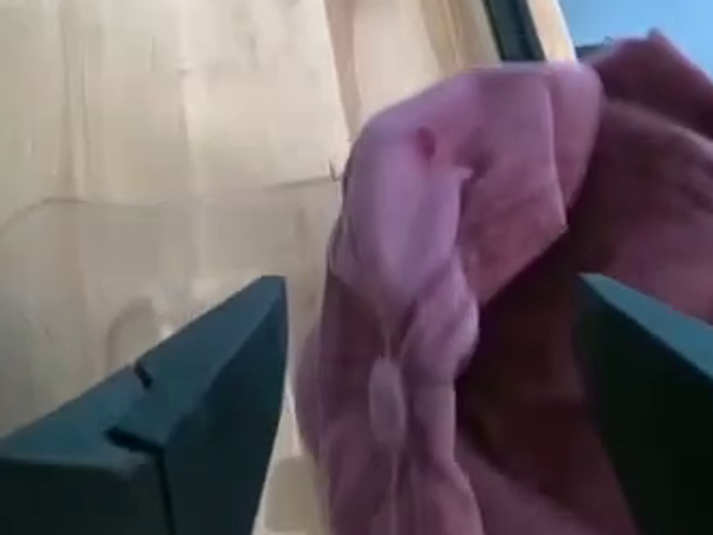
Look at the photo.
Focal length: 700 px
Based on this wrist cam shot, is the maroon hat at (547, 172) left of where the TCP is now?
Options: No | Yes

No

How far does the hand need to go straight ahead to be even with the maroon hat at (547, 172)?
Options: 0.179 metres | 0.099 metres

0.099 metres

